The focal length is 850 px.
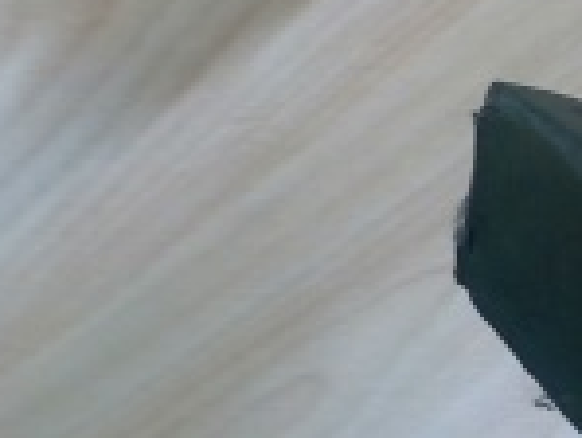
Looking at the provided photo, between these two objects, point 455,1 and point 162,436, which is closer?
point 162,436

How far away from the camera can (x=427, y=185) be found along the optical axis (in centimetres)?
23.7

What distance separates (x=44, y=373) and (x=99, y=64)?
0.284 feet

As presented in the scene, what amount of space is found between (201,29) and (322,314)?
87 mm

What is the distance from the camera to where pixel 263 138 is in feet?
0.77

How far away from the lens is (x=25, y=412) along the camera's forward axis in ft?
0.67

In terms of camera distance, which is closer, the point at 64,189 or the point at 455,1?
the point at 64,189

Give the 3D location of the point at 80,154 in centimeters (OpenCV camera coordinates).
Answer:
(-5.7, -1.7, 22.5)

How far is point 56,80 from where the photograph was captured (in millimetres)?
230

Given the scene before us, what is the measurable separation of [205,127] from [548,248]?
0.14 metres

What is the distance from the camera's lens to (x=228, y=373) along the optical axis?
21.5cm

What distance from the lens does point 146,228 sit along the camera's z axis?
0.729ft

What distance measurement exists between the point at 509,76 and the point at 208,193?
0.09 metres

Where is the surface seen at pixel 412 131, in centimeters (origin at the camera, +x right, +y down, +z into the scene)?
(3.1, -2.4, 24.1)

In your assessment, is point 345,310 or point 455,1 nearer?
point 345,310

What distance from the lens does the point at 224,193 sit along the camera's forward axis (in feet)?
0.75

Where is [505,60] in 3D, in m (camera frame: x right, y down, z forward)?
(0.058, -0.045, 0.251)

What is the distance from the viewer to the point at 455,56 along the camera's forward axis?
25.0 cm

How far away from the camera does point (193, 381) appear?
213mm

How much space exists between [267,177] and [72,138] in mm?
54

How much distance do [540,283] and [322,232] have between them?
130 millimetres
